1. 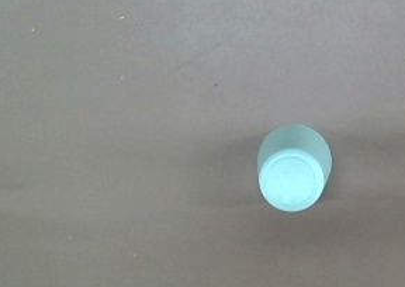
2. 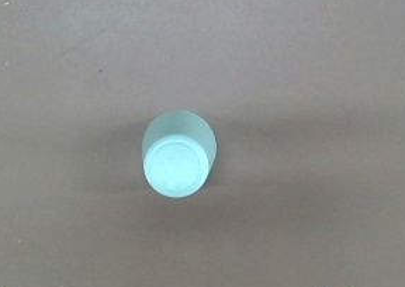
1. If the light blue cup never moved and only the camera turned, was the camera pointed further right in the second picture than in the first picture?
Yes.
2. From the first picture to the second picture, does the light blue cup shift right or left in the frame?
Left.
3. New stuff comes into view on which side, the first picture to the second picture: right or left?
Right.
